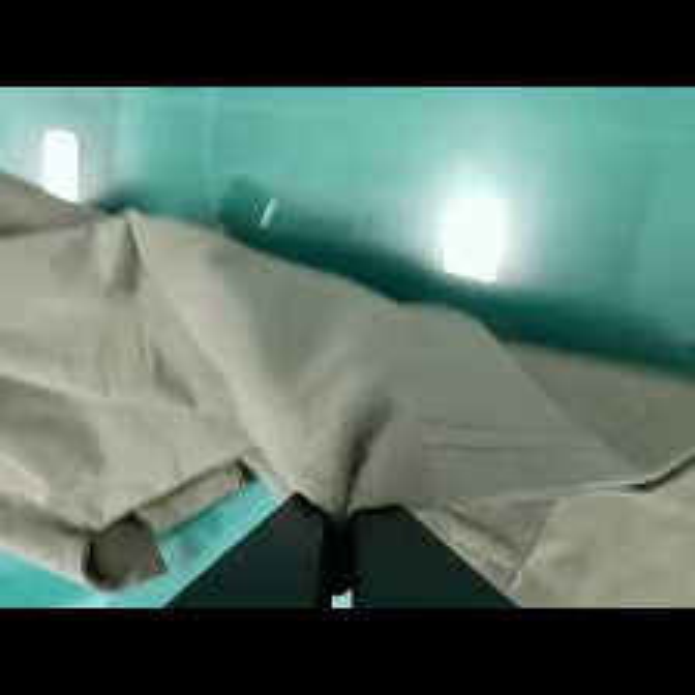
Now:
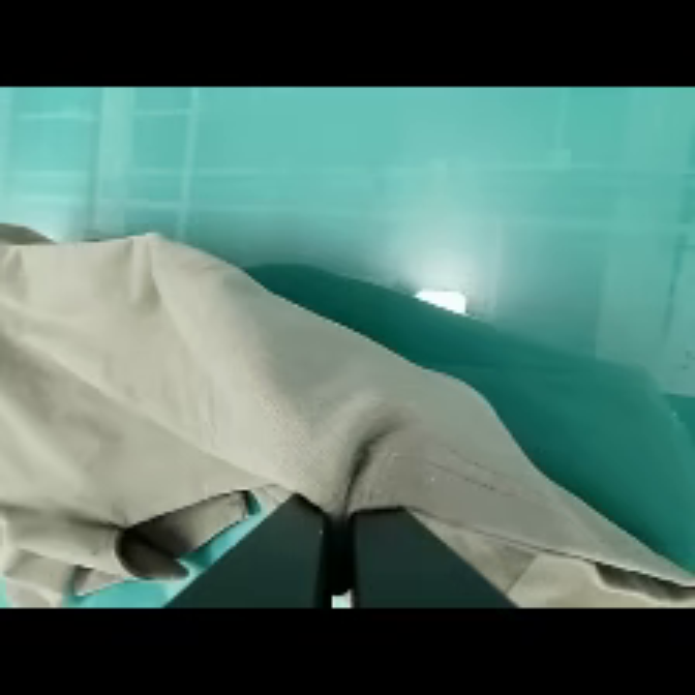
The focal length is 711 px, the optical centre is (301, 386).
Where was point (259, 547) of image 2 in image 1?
on the gripper
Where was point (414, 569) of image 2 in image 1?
on the gripper
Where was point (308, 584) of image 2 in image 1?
on the gripper
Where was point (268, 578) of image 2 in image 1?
on the gripper
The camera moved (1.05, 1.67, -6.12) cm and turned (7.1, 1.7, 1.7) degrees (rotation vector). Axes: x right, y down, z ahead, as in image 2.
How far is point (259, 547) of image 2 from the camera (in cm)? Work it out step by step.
Match in image 1: it moves with the camera, so can't triangulate
Depth by eye: about 12.3 cm
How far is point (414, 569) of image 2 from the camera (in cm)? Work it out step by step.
Match in image 1: it moves with the camera, so can't triangulate
Depth by eye: about 11.4 cm
